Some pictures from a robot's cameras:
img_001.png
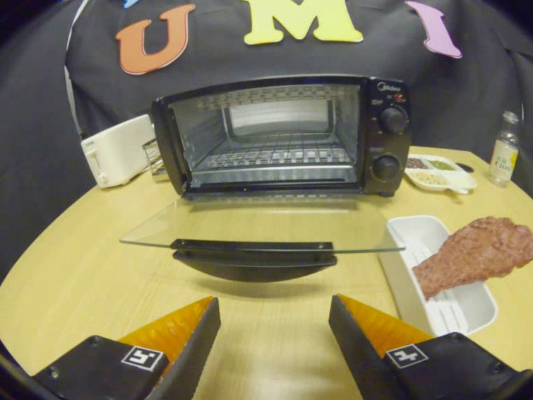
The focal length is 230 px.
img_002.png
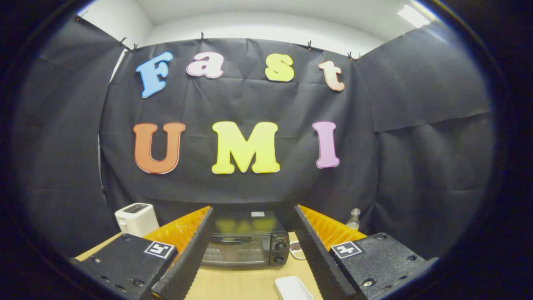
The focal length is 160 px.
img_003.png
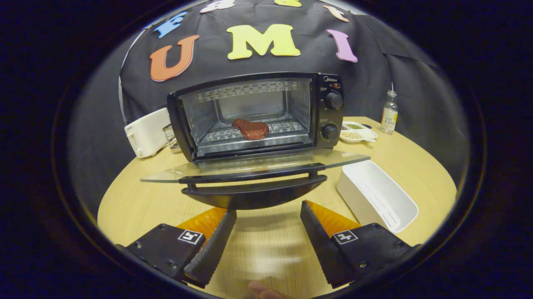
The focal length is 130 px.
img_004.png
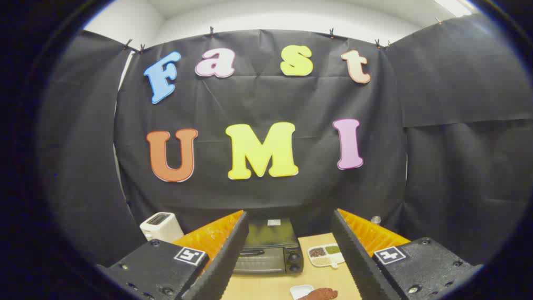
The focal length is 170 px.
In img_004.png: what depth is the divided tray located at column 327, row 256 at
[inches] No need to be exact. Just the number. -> 23
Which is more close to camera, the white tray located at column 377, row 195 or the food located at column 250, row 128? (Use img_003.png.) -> white tray
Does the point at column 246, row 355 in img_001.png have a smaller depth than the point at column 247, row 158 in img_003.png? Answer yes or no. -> Yes
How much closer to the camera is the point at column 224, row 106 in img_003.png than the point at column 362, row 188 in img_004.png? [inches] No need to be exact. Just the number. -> 18
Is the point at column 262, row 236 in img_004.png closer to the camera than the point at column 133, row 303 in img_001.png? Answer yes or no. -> No
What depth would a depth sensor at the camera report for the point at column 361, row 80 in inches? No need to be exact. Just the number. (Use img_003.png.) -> 21
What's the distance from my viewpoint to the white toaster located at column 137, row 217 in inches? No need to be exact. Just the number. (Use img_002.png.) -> 17
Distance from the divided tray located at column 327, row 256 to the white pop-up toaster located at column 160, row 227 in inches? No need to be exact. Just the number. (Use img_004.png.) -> 31
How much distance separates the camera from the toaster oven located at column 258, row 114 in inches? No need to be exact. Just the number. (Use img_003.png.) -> 18
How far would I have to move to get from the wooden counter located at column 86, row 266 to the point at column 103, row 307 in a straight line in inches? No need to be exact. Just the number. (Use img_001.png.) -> 5
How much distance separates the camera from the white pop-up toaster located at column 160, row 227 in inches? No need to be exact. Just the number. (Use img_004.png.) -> 25
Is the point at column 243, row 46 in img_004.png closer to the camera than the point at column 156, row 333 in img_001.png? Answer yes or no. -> No
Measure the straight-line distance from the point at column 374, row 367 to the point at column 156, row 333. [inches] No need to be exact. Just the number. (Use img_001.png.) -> 4
